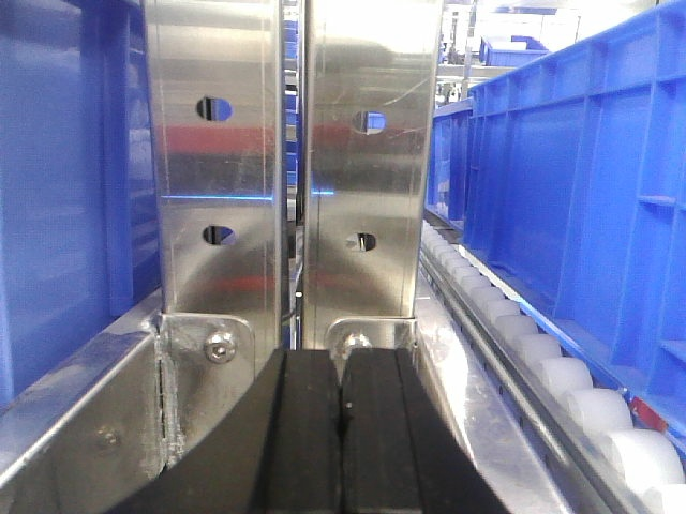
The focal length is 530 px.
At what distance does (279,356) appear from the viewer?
4.15 inches

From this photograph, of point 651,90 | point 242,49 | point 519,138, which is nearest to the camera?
point 242,49

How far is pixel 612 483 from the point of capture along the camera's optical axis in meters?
0.218

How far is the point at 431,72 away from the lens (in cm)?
19.3

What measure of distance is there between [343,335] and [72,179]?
13.3 cm

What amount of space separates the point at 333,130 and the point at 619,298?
16.0 cm

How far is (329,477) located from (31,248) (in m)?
0.178

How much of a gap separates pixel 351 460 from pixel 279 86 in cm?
15.0

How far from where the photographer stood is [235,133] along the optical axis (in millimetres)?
200

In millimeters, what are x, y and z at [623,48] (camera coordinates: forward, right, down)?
(258, 142, -90)

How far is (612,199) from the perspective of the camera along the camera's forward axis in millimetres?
265

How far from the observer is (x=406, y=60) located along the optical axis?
19.2 centimetres

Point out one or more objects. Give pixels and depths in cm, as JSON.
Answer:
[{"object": "white roller track", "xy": [557, 375], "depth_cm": 28.3}, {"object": "blue bin wall", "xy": [579, 192], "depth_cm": 29.6}]

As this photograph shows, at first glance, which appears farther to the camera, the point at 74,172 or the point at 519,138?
the point at 519,138

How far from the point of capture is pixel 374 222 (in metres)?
0.215

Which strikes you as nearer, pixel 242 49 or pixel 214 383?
pixel 242 49

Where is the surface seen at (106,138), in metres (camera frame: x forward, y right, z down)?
(0.252, -0.104, -0.045)

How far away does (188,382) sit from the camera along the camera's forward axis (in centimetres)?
23.7
